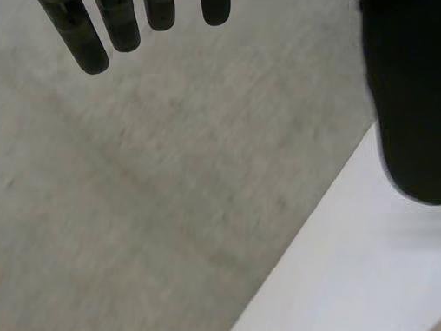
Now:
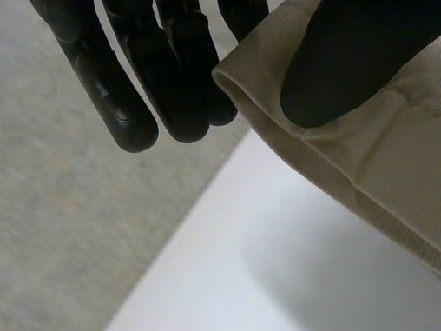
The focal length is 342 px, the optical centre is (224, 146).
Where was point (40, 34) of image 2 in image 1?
[74, 258]
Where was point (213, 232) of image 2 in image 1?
out of view
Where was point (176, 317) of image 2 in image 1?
out of view
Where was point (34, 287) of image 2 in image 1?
out of view
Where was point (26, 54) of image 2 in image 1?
[61, 274]
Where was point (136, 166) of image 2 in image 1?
out of view
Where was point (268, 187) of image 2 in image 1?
out of view
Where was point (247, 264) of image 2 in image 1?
out of view
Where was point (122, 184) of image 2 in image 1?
out of view
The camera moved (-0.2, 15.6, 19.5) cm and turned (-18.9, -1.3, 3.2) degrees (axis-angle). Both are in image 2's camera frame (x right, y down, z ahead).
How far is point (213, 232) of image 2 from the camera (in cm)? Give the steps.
Match in image 1: out of view, so can't triangulate
Depth ~ 43.6 cm
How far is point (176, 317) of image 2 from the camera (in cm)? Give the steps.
Match in image 1: out of view, so can't triangulate
Depth ~ 37.9 cm
